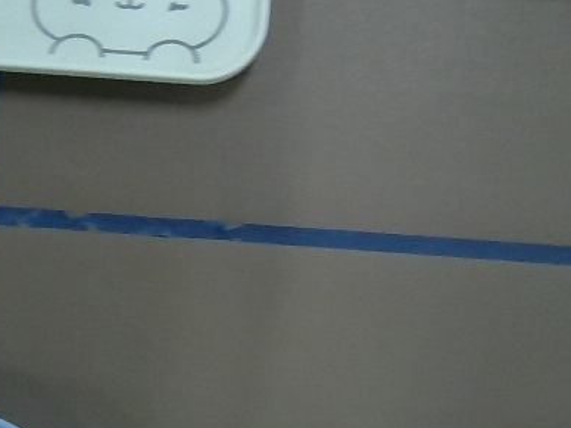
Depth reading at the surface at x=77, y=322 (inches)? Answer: Roughly 13.2 inches
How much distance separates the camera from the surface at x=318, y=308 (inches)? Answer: Roughly 13.6 inches
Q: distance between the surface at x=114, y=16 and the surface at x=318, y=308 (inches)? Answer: Roughly 7.3 inches
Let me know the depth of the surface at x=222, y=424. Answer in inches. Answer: Roughly 13.1 inches
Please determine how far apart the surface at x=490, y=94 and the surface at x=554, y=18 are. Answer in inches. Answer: Roughly 2.2 inches
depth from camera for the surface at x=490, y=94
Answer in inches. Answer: Roughly 14.6 inches
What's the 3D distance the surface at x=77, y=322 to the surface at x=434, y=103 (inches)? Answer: Roughly 8.6 inches
